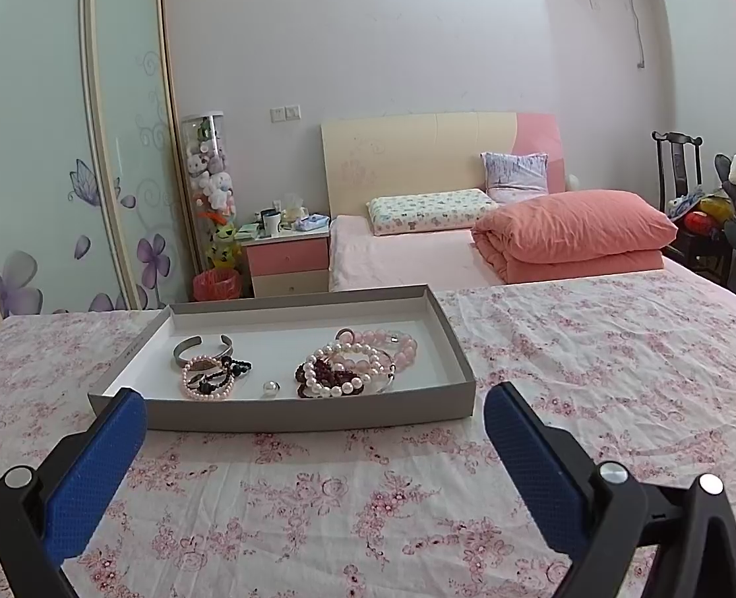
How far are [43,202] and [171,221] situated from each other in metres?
1.05

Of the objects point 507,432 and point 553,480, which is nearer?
point 553,480

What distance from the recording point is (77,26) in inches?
42.06

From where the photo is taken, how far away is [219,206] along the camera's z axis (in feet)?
7.01

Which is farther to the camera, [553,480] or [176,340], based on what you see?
[176,340]

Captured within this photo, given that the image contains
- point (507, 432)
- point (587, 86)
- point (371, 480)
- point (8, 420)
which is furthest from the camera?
point (587, 86)

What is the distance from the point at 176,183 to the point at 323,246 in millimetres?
982

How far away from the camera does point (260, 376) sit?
38.1 centimetres

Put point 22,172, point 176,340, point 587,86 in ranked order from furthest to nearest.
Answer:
1. point 587,86
2. point 22,172
3. point 176,340

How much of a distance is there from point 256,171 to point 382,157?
2.471 feet

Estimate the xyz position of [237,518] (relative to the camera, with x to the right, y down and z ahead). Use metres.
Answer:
(-0.078, 0.142, 0.224)

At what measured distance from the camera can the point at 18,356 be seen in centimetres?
41.2

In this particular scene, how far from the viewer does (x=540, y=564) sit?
0.18 meters

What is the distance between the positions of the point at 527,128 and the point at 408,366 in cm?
233.0

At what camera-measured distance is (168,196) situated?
6.693 ft

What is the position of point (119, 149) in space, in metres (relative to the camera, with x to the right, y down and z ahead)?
(-1.117, -0.672, 1.505)

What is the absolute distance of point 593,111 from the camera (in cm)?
223.6

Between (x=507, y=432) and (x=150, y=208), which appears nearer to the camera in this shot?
(x=507, y=432)

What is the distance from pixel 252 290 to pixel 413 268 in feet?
3.62

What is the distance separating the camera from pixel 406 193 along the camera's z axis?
230.3cm

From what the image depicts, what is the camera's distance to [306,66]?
6.765 feet

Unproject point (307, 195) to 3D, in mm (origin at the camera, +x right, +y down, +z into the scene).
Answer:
(-353, -614, 2345)

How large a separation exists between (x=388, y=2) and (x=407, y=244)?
4.958 feet
